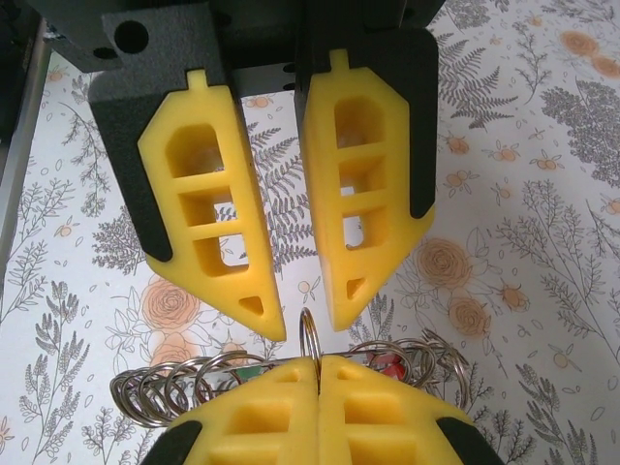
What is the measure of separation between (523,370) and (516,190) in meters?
0.146

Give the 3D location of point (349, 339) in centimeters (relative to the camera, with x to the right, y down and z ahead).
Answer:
(2.4, 7.1, 25.1)

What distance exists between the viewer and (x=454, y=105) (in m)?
0.356

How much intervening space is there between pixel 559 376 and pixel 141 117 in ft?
0.935

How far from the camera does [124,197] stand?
3.12 inches

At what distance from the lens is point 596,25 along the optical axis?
0.426 metres

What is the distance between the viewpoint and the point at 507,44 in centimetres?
40.3

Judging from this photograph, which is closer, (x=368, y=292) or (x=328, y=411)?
(x=328, y=411)

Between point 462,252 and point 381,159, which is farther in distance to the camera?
point 462,252

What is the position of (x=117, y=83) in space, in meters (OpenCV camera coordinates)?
(-0.038, -0.029, 0.073)

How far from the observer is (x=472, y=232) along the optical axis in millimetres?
292

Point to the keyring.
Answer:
[310,337]

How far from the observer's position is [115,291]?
10.13 inches

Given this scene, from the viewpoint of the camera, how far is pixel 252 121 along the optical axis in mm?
334

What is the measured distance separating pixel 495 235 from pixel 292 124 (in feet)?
0.630

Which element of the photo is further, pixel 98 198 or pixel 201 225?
pixel 98 198

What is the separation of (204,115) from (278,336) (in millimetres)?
55

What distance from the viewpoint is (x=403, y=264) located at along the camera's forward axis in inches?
10.90
